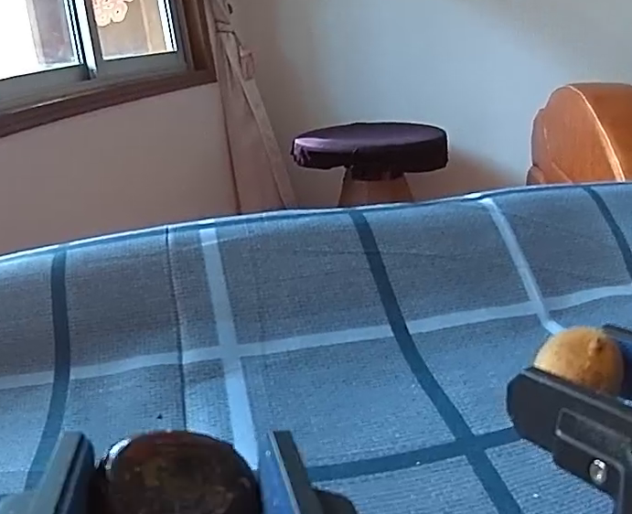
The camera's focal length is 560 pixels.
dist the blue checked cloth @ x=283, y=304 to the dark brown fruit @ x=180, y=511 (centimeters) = 24.8
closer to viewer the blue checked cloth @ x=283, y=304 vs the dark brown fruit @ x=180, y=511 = dark brown fruit
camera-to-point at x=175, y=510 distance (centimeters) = 9.9
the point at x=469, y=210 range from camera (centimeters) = 40.0
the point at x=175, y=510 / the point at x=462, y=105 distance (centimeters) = 249.6
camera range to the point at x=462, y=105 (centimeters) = 238.4
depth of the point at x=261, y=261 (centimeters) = 36.2
